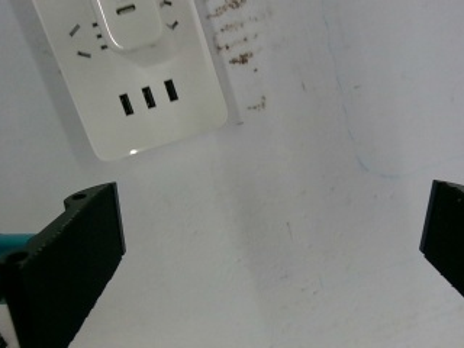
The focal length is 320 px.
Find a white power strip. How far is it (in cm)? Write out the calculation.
Position in the image: (129, 44)
Opposite edges: (67, 82), (205, 38)
Apparent size = √((205 − 67)² + (82 − 38)²) = 145 px
Real size ≈ 8.5 cm
Depth = focal length × real size / apparent size = 320 × 8.5 / 145 = 18.8 cm
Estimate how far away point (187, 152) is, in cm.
22.5
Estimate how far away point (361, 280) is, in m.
0.256
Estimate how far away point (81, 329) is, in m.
0.247
